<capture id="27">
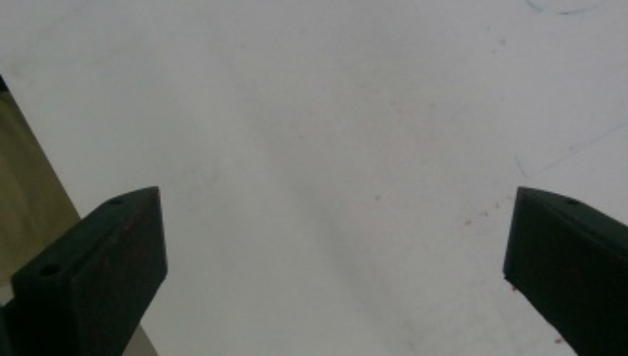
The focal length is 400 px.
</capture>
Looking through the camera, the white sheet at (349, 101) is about 0.244 meters away.
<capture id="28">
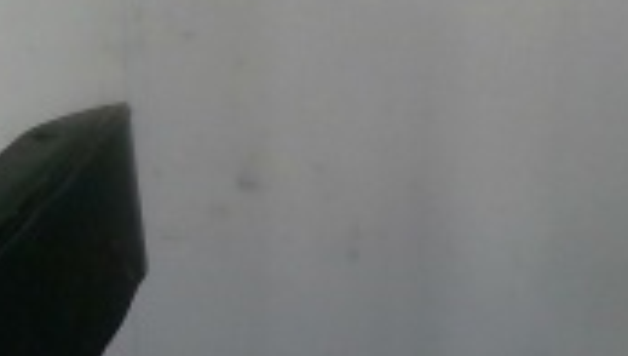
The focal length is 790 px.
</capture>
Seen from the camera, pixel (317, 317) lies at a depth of 0.278 meters.
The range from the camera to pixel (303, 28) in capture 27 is 0.242 meters.
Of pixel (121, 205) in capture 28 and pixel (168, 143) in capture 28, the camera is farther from pixel (168, 143) in capture 28.
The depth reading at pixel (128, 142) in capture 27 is 0.238 meters.
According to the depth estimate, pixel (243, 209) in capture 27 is 0.242 meters from the camera.
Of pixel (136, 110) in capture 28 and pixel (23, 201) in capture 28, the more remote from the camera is pixel (136, 110) in capture 28.
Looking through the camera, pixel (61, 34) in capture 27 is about 0.235 meters away.
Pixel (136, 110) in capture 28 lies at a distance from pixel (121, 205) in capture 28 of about 0.175 meters.
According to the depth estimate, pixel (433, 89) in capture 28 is 0.249 meters from the camera.
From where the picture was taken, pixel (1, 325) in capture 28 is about 0.071 meters away.
